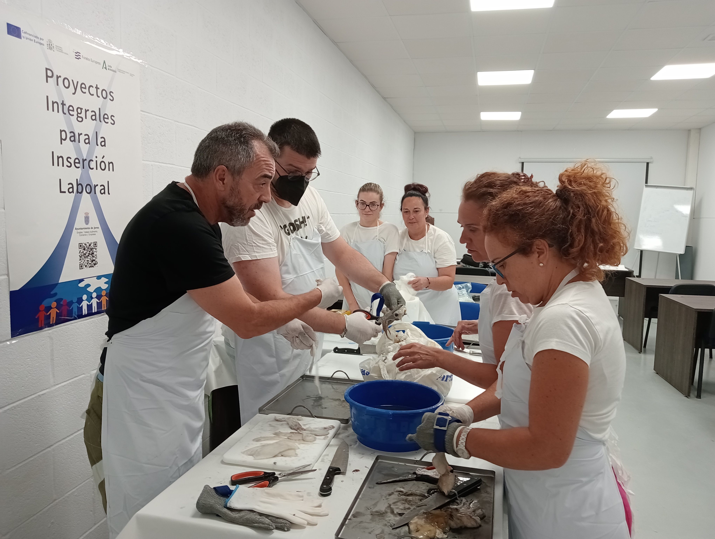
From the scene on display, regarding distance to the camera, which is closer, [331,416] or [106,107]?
[331,416]

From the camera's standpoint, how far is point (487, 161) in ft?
31.1

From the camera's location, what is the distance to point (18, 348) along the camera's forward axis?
1566mm

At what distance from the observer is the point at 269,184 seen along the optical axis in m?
1.55

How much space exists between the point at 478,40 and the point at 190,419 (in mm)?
4267

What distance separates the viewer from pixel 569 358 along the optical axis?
959 millimetres

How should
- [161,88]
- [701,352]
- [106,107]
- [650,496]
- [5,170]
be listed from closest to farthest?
[5,170] < [106,107] < [161,88] < [650,496] < [701,352]

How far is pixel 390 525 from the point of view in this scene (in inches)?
40.4

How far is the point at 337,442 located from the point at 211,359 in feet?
3.35

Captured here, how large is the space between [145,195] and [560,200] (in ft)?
5.79

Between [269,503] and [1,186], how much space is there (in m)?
1.25

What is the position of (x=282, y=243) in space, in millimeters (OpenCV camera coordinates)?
(-321, -110, 2059)

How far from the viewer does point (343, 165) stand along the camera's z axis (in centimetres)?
503

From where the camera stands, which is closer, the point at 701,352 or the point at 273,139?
the point at 273,139

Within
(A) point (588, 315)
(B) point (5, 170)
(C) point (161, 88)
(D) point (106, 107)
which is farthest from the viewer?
(C) point (161, 88)

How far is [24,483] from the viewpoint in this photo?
63.1 inches

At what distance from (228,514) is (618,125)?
30.5 feet

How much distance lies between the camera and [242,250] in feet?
6.06

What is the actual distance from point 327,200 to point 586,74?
338 centimetres

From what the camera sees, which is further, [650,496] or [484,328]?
[650,496]

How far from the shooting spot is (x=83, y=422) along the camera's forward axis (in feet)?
6.14

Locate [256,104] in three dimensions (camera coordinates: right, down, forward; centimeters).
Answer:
(-66, -108, 314)

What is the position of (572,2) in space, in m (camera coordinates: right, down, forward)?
(1.61, -2.00, 3.59)
